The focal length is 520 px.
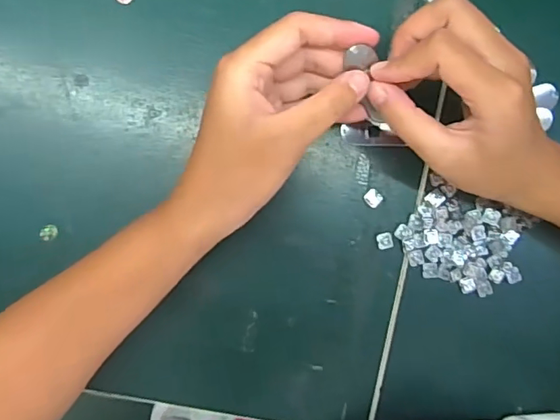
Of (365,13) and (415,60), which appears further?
(365,13)

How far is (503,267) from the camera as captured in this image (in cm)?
34.8

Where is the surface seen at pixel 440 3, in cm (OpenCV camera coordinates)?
(8.2, -10.5, 25.2)

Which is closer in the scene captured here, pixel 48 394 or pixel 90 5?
pixel 48 394

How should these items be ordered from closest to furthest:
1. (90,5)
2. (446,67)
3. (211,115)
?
(446,67)
(211,115)
(90,5)

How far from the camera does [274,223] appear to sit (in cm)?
33.4

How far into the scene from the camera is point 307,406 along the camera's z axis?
346 mm

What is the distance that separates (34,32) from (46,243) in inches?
5.16

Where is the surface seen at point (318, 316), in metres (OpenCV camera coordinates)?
(0.026, 0.068, 0.342)

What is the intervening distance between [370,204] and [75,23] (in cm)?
21.9

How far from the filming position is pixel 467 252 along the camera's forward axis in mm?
345

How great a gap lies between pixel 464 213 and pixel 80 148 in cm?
25.1

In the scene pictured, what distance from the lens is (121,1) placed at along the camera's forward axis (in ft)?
1.046

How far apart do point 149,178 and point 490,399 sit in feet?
0.920

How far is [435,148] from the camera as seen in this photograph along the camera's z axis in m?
0.272

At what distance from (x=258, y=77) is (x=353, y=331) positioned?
0.590 feet

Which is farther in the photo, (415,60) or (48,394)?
(48,394)

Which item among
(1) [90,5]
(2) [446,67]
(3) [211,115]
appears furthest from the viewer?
(1) [90,5]

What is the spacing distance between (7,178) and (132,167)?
77mm

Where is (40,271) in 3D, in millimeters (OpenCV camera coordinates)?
(-148, 37, 331)

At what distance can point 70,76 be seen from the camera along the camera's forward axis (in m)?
0.322

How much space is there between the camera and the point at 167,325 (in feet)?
1.072

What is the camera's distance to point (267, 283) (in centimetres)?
33.8
